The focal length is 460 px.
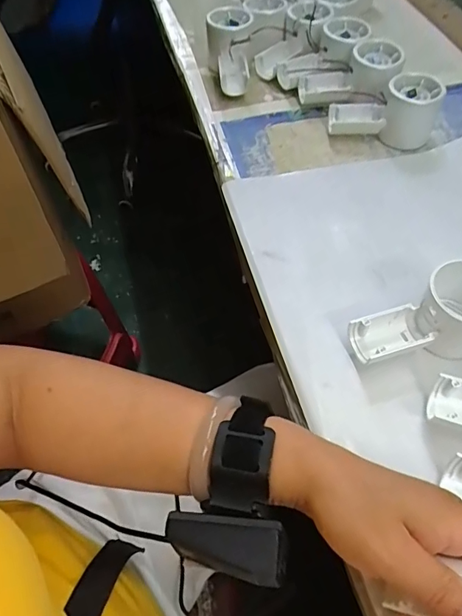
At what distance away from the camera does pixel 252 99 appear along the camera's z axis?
1.840 ft

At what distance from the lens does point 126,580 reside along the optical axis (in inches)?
13.37

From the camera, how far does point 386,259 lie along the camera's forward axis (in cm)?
41.1

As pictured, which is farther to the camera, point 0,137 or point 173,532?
point 0,137

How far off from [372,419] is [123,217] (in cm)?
124.6

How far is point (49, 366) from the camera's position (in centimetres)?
31.2

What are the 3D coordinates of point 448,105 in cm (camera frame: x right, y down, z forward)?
(26.0, -24.2, 54.6)

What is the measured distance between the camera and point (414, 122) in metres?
0.490

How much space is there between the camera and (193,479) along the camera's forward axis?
0.286 metres

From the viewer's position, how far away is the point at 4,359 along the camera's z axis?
0.305m

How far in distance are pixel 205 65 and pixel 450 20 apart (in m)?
0.376

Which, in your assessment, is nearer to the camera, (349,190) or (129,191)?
(349,190)

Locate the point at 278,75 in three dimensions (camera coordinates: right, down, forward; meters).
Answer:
(0.057, -0.280, 0.553)

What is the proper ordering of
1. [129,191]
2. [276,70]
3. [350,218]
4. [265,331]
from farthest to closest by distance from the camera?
[129,191] > [276,70] > [350,218] > [265,331]

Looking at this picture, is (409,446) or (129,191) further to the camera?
(129,191)

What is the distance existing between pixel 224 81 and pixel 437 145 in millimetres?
259

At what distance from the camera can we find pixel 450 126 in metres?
0.533

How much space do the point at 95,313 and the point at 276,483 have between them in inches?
38.15

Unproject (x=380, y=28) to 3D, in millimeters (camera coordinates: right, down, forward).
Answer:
(216, -402, 660)

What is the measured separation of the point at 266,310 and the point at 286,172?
17.8cm

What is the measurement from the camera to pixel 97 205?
55.59 inches

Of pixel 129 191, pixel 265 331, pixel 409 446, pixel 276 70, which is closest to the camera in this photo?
pixel 409 446

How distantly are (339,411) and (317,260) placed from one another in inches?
5.54
